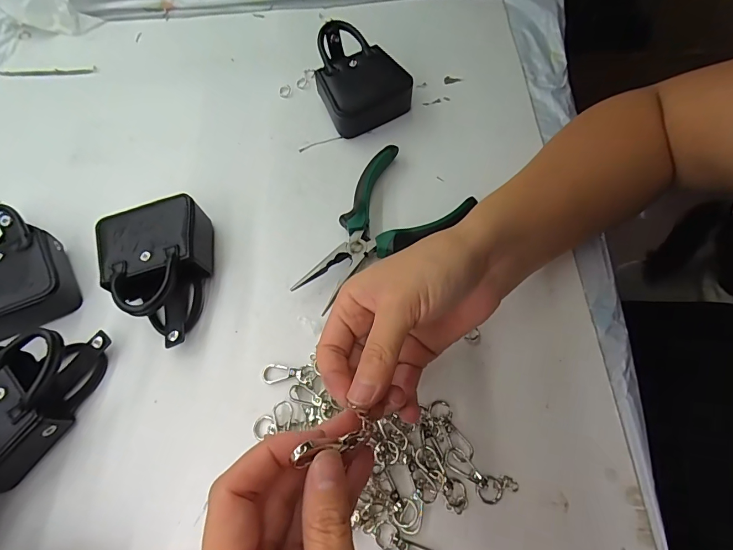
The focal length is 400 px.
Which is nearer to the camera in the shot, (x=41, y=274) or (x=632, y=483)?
(x=632, y=483)

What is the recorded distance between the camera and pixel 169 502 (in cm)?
25.7

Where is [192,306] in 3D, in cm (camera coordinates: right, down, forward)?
(-13.3, 2.4, 30.5)

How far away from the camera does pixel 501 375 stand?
279mm

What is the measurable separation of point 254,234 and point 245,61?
8.41 inches

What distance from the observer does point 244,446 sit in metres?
0.267

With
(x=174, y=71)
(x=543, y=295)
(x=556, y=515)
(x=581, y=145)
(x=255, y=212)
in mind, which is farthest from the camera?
(x=174, y=71)

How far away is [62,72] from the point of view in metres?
0.433

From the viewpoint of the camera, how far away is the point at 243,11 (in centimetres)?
46.0

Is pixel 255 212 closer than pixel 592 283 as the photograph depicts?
No

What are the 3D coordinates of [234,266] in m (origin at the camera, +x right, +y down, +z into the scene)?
(-0.107, -0.006, 0.325)

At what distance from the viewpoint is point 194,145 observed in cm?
37.6

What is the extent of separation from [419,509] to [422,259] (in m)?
0.153

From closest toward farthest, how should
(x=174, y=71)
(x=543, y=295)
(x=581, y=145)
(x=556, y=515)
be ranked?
(x=556, y=515)
(x=581, y=145)
(x=543, y=295)
(x=174, y=71)

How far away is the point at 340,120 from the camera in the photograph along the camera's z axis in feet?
1.166

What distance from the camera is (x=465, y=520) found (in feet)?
0.793

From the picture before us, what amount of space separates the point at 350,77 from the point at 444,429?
0.301 meters

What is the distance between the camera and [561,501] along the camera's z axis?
0.804 feet

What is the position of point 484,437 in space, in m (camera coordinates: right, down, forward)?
(0.077, 0.106, 0.262)

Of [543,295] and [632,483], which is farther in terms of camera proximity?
[543,295]

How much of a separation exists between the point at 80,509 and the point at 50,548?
0.075ft

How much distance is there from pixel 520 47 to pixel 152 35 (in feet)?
1.335

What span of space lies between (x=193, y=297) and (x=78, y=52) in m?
0.352
